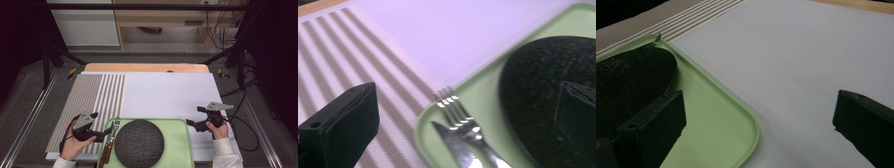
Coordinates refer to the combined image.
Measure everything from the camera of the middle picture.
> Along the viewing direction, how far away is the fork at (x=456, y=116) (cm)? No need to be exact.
20 cm or so.
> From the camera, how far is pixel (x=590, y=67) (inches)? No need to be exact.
Its depth is about 9 in.
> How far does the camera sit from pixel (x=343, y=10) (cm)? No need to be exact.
It's about 35 cm away.
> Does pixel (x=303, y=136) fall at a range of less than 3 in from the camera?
Yes.
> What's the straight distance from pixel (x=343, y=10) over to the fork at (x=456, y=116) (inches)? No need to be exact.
Roughly 12 in in a straight line.
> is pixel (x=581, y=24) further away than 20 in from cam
No.
